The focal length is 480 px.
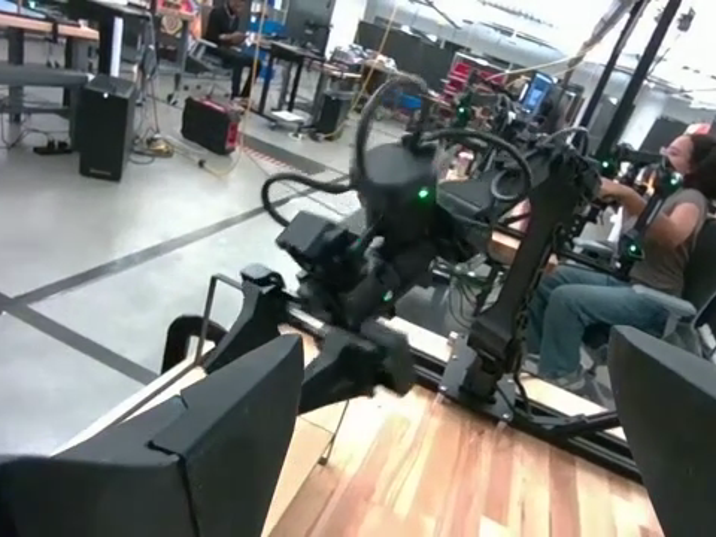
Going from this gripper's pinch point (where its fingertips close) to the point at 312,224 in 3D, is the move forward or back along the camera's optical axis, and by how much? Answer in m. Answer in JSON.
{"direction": "forward", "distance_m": 0.260}

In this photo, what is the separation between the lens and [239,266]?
284.1cm

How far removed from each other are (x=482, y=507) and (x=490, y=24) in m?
5.24

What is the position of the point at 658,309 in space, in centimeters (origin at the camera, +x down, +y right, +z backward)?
(15.6, 114.2, -173.2)

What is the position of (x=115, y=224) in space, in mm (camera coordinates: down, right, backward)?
(-254, -1389, -2906)

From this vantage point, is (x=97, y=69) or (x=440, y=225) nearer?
(x=440, y=225)

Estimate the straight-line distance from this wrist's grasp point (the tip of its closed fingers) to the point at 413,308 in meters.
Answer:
2.57

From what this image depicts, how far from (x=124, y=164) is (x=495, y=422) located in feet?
11.34

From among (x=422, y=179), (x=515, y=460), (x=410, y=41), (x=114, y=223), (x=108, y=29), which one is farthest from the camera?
(x=410, y=41)

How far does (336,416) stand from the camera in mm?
676

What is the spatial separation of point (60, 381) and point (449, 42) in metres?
4.67

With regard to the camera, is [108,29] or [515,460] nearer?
[515,460]

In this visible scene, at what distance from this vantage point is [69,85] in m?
3.50

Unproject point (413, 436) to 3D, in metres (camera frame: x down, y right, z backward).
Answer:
(0.241, 0.081, -0.686)

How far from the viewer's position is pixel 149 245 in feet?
9.19

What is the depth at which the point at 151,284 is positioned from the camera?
246.1 centimetres

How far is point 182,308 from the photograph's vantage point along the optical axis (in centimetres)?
234.6

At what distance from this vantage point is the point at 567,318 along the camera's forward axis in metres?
1.83

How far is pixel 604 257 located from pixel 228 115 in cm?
355.0

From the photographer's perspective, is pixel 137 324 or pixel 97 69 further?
pixel 97 69

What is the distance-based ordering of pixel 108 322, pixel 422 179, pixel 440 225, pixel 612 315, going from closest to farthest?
pixel 422 179 < pixel 440 225 < pixel 612 315 < pixel 108 322

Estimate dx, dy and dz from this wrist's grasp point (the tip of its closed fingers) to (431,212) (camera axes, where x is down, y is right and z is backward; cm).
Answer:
(-6.6, 4.1, -28.5)

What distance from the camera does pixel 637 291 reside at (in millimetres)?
1768

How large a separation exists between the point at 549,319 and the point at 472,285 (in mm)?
887

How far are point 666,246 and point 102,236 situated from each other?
2.75 m

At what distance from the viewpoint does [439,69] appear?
501.5 centimetres

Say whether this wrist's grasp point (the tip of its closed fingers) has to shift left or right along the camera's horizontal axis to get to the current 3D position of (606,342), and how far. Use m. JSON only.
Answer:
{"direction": "right", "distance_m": 0.032}
